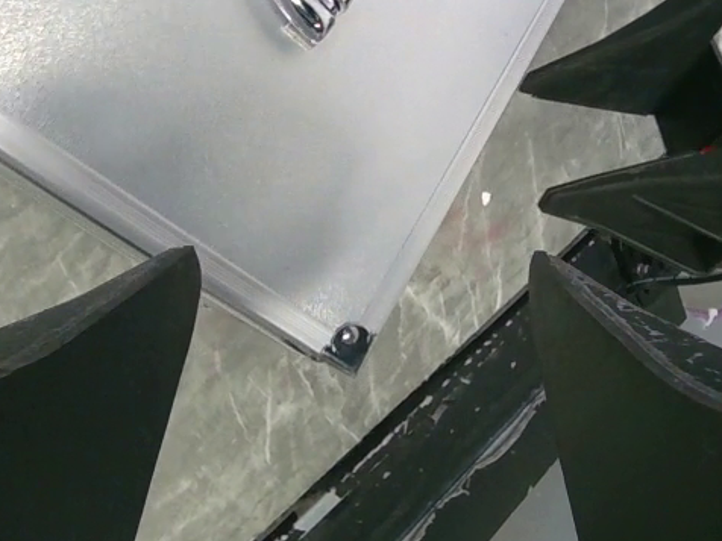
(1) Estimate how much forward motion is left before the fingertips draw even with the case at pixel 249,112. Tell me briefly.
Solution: About 56 mm.
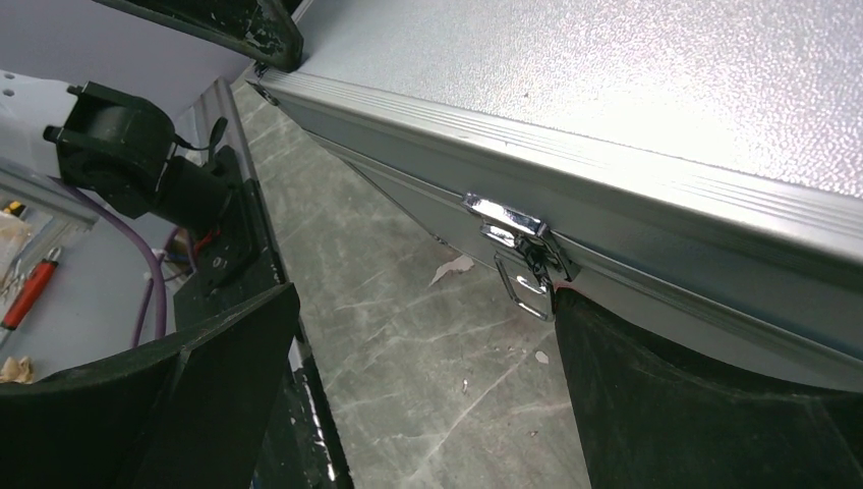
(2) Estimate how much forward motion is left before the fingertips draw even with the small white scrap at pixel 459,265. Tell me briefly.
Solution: About 91 mm.
